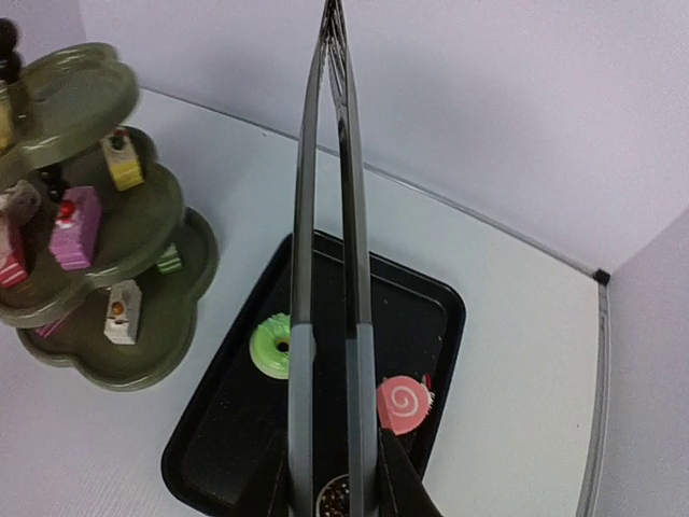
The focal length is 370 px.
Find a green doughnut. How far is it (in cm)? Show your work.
Pixel: (269, 349)
Endpoints: (269, 318), (269, 376)
Apparent size = 376 - 318 = 58 px
Real size ~ 6.0 cm
Depth = focal length * real size / apparent size = 370 * 6.0 / 58 = 38.3 cm
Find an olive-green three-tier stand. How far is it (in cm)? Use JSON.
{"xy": [82, 92], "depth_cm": 21.7}
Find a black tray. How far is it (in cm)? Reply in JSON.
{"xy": [235, 411], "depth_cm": 34.9}
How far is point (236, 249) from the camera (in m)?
0.456
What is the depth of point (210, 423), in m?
0.337
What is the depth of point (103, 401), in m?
0.324
